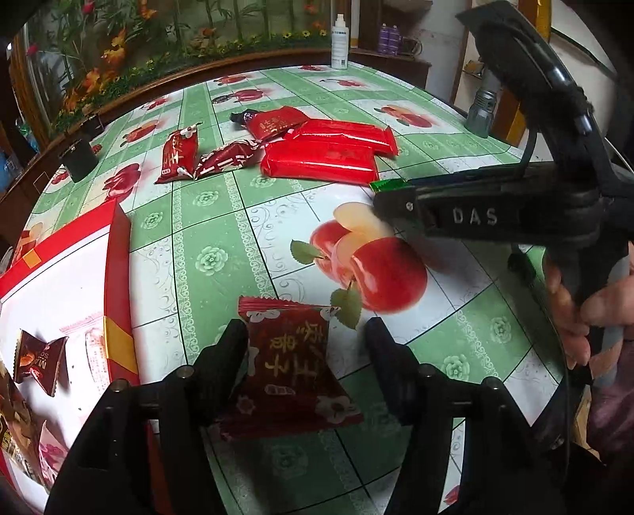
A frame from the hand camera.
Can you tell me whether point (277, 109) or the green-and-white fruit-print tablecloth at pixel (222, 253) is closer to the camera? the green-and-white fruit-print tablecloth at pixel (222, 253)
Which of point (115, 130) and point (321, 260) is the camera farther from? point (115, 130)
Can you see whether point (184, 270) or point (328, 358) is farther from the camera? point (184, 270)
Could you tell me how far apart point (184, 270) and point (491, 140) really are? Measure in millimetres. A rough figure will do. 466 mm
